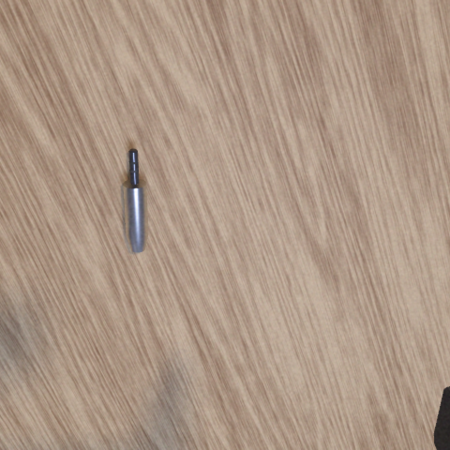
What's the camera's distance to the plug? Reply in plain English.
About 0.291 m from the camera.
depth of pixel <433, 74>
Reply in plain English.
Maybe 0.276 m.
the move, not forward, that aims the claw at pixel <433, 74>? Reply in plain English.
Adjust 0.103 m to the right and 0.003 m up.
